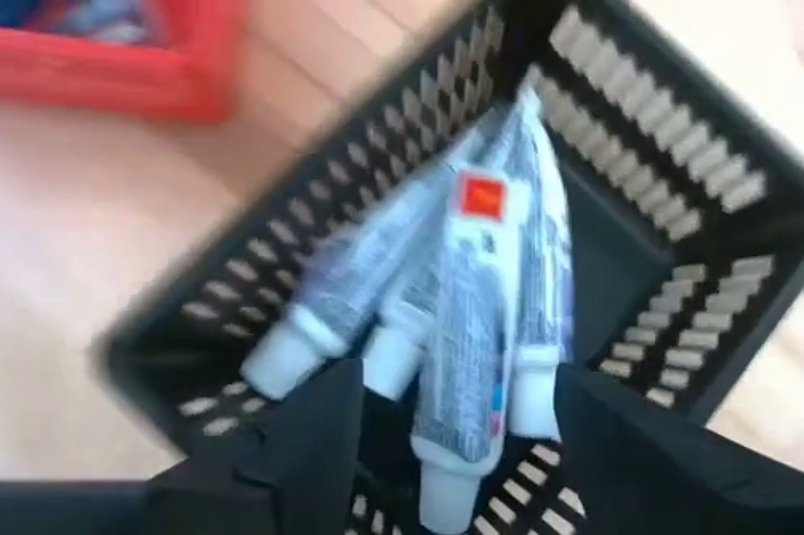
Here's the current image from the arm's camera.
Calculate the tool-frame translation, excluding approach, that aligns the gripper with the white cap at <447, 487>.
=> Aligning the claw with the white cap at <447, 487> in the end effector's frame takes 0.3 cm to the left and 4.5 cm down.
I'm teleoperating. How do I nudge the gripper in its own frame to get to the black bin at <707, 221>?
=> Travel 8.2 cm to the right, 1.8 cm up and 6.9 cm forward.
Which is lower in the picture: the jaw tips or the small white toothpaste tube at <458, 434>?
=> The small white toothpaste tube at <458, 434> is lower in the picture.
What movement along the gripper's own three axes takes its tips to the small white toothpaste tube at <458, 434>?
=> Go 0.0 cm to the left, 2.9 cm down and 2.1 cm forward.
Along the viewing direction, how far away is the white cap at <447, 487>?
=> I'd say 14.2 cm.
